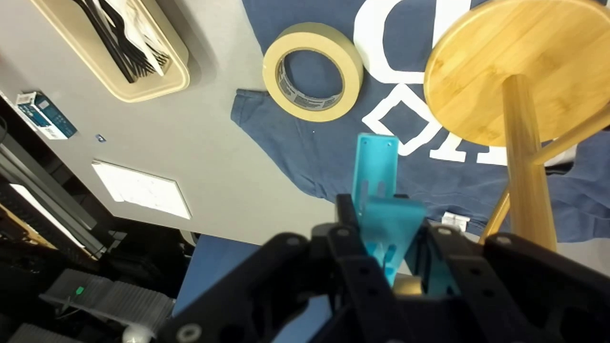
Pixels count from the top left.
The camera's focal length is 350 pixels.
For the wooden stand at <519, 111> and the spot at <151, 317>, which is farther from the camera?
the spot at <151, 317>
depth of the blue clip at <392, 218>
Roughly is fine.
14 centimeters
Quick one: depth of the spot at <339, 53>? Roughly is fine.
36 centimeters
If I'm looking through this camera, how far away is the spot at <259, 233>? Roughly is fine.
78 centimeters
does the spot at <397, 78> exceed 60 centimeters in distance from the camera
nope
